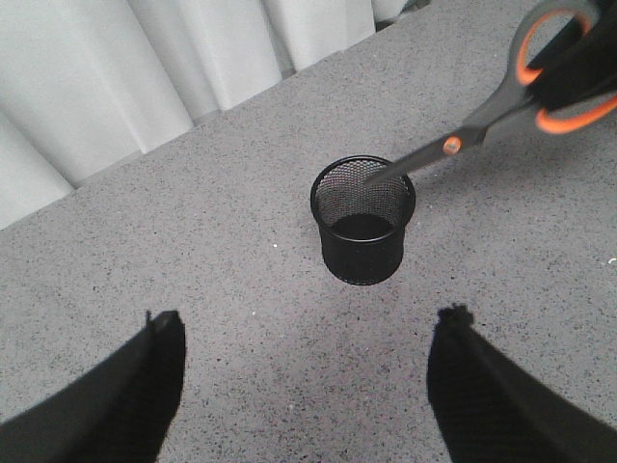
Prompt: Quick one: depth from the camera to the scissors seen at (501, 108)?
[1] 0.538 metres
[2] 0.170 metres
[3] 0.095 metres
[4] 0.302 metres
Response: 4

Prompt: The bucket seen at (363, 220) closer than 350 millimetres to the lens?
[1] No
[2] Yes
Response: 1

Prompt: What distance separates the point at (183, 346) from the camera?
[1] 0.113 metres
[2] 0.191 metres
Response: 1

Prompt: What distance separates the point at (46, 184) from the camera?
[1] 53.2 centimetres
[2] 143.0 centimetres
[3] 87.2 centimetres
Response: 1

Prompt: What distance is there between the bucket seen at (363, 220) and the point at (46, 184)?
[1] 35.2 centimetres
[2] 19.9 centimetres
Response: 1

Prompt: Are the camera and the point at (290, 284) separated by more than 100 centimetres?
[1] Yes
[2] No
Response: 2

